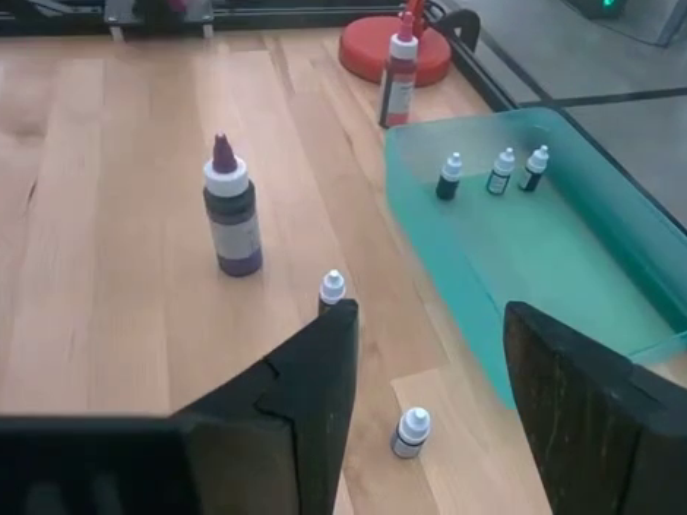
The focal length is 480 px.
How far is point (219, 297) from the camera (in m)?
0.358
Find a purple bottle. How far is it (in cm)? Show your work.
Location: (228, 190)
Edges: (206, 208), (254, 203)
Size in pixels = sqrt((254 - 206)**2 + (208 - 203)**2) = 48 px
Physical size ~ 3.2 cm
Distance = focal length * physical size / size in pixels = 480 * 3.2 / 48 = 32.0 cm
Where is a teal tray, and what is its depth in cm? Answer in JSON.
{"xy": [572, 249], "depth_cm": 43.6}
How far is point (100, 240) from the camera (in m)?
0.378
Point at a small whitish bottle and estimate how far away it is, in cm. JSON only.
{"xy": [412, 429], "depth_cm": 27.5}
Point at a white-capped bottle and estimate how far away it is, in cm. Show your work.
Location: (537, 163)
Edges: (523, 190), (545, 146)
Size in pixels = sqrt((545 - 523)**2 + (190 - 146)**2) = 49 px
Physical size ~ 4.8 cm
Distance = focal length * physical size / size in pixels = 480 * 4.8 / 49 = 47.0 cm
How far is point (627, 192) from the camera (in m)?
0.406
